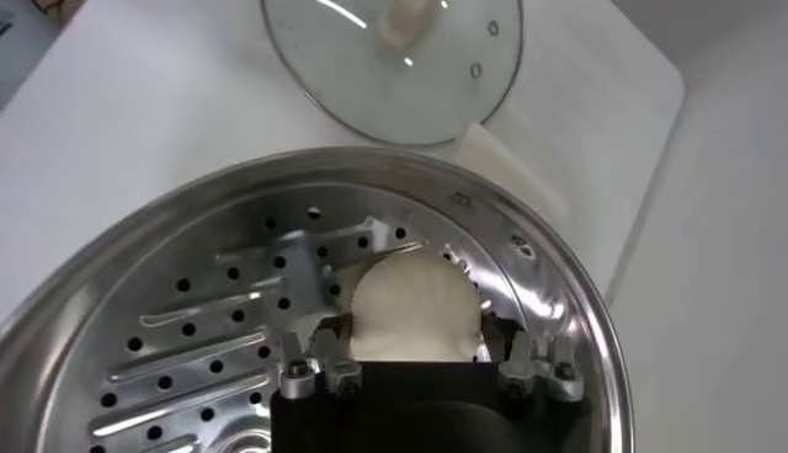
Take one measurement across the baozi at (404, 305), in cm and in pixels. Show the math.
Real size ~ 7.4 cm
Edges: (351, 305), (480, 305)
Size in pixels = 480 - 351 = 129 px
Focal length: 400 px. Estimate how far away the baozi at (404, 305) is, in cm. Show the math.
Distance from the camera = focal length * real size / size in pixels = 400 * 7.4 / 129 = 22.9 cm
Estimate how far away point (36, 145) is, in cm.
30.5
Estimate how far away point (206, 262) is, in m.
0.21
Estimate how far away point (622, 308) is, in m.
0.48
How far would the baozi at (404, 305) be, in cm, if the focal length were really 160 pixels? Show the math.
Distance from the camera = focal length * real size / size in pixels = 160 * 7.4 / 129 = 9.2 cm
